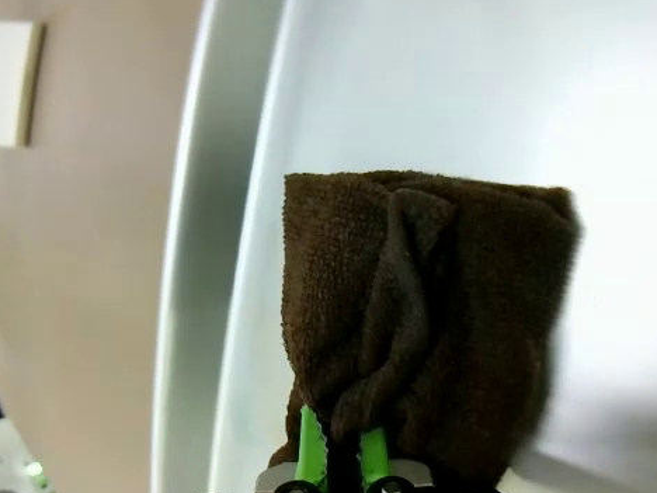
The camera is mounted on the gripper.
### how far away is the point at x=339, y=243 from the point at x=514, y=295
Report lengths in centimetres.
4.3 centimetres.

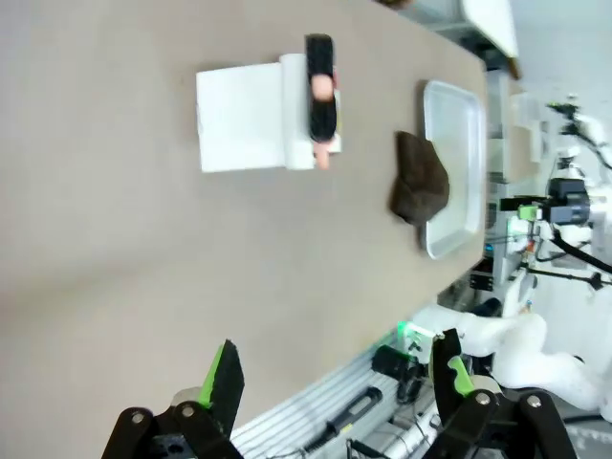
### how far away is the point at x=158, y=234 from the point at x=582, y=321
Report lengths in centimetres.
396.3 centimetres.

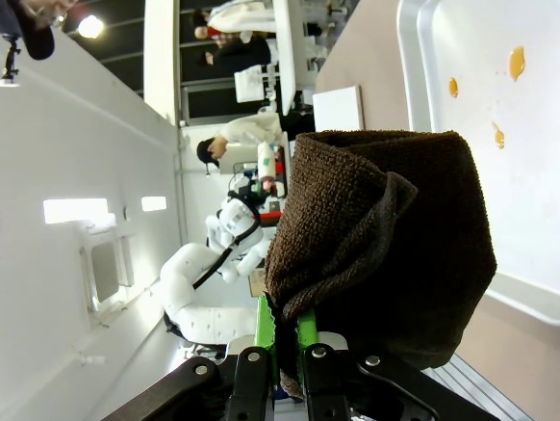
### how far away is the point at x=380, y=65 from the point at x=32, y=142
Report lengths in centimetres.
243.9 centimetres.

